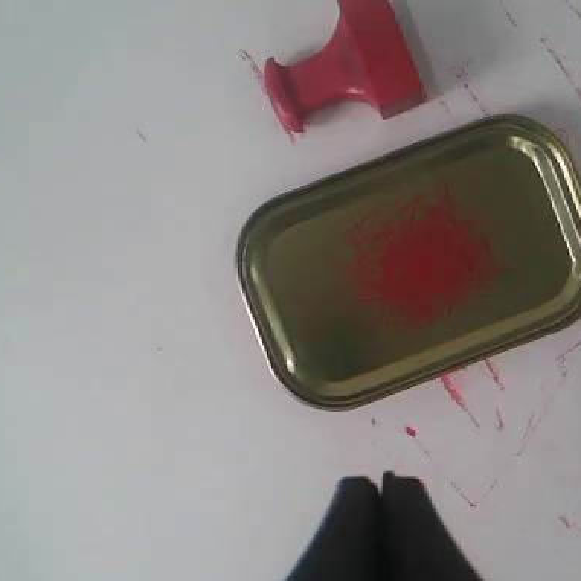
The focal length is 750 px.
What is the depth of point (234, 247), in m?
0.291
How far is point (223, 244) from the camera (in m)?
0.291
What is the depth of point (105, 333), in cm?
28.8
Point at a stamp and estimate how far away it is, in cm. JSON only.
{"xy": [348, 69], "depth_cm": 27.8}
